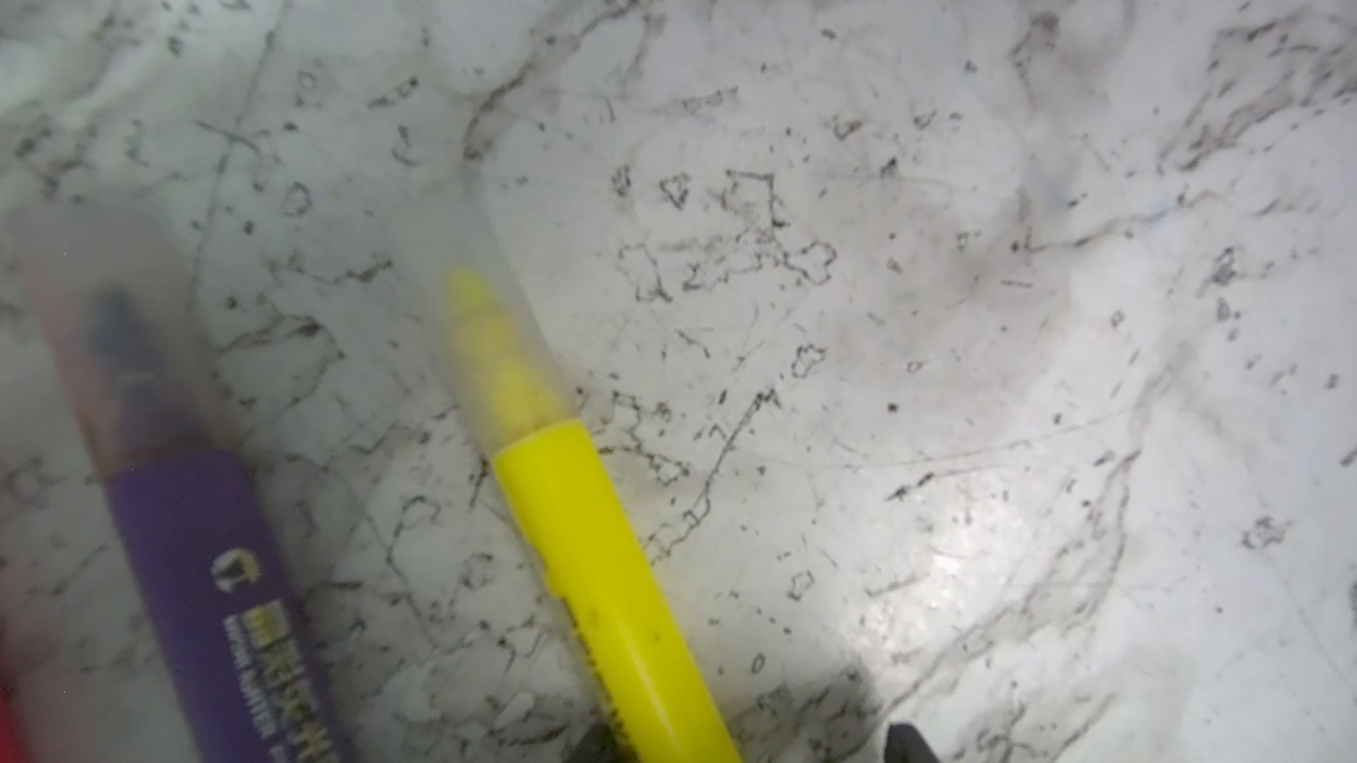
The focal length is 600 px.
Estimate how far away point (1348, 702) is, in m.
0.112
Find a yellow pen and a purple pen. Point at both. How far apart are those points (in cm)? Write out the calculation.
Yellow pen: at (639, 656), depth ≈ 8.8 cm
Purple pen: at (241, 627), depth ≈ 8.3 cm
Gap in the image plane ≈ 5.5 cm
Depth gap = 8.8 − 8.3 = 0.5 cm
Distance = √(gap in the image plane² + depth gap²) = √(5.5² + 0.5²) = 5.5 cm
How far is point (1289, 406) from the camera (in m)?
0.113
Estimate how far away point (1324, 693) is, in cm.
11.2
